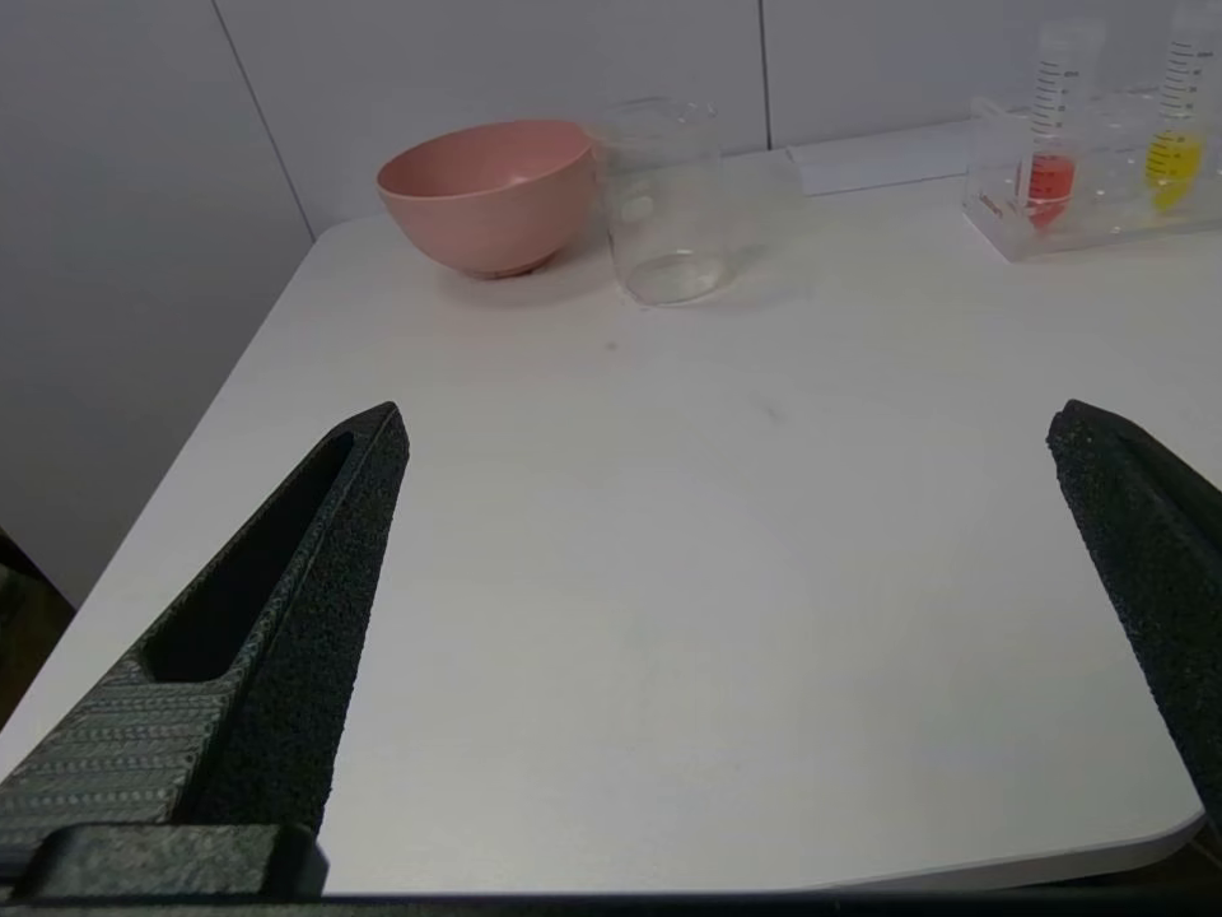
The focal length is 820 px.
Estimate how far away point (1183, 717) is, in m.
0.089
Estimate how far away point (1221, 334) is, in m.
0.400
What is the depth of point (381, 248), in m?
0.609
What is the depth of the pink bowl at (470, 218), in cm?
51.6
